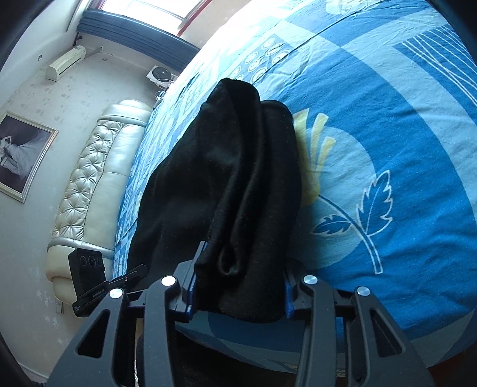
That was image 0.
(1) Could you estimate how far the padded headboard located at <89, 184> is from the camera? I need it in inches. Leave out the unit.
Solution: 40.6
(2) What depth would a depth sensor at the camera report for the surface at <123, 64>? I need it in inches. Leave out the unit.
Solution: 73.5
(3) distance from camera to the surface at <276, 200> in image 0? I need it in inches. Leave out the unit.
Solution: 3.9
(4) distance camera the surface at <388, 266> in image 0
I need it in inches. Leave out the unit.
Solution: 2.6
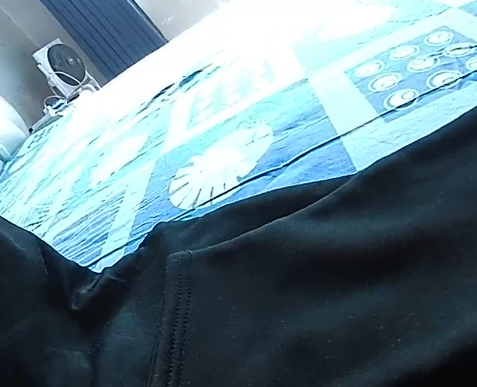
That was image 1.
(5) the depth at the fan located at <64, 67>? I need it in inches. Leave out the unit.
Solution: 101.5
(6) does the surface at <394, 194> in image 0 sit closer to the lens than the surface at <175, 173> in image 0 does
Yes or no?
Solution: Yes
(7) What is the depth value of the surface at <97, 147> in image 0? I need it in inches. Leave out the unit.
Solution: 46.5
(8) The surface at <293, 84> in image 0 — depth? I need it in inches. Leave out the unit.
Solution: 6.2
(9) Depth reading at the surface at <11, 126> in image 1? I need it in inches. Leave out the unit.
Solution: 67.7
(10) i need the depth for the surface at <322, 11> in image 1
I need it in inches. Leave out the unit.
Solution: 29.2
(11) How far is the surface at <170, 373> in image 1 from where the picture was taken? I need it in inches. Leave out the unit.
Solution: 7.7
